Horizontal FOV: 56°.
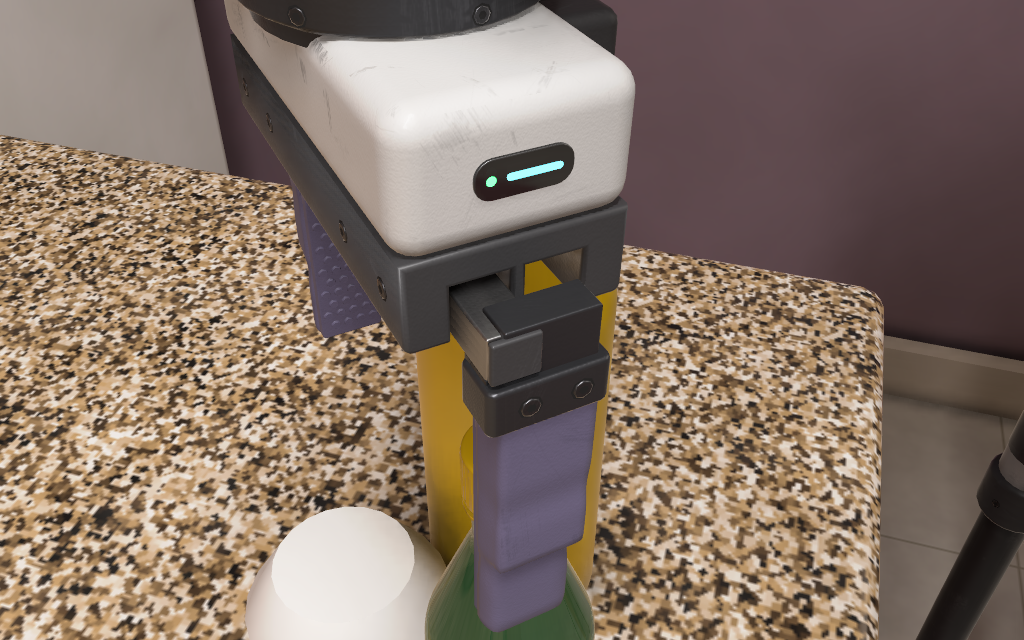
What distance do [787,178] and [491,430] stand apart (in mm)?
1780

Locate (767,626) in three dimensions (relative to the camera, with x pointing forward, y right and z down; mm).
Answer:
(477, 128, 153)

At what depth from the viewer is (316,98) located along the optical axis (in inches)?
6.88

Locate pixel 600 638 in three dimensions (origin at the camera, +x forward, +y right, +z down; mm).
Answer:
(471, 44, 157)

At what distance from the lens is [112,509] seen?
1.751 ft

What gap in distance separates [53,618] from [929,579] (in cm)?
152.6

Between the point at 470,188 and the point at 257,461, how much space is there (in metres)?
0.442

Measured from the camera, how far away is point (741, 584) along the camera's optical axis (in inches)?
19.55

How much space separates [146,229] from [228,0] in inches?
22.80

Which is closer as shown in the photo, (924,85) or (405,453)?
(405,453)

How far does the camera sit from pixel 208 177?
0.820 m

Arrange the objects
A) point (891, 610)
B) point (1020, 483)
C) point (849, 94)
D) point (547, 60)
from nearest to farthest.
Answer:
1. point (547, 60)
2. point (1020, 483)
3. point (891, 610)
4. point (849, 94)

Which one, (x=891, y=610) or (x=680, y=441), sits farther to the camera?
(x=891, y=610)

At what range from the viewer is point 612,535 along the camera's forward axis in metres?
0.521

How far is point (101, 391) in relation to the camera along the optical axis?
1.998 ft

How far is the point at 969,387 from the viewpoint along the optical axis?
6.335 feet

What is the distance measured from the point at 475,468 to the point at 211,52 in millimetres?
2080

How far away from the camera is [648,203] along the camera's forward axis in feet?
6.467

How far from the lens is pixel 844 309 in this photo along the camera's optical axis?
0.679 metres

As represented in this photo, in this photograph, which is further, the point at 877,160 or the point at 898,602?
the point at 877,160

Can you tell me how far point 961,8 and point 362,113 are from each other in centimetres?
168.0

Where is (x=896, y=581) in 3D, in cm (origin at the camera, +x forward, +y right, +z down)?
(163.5, 65.9, 44.8)

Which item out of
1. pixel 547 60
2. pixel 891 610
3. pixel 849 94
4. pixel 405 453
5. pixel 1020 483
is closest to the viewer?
pixel 547 60
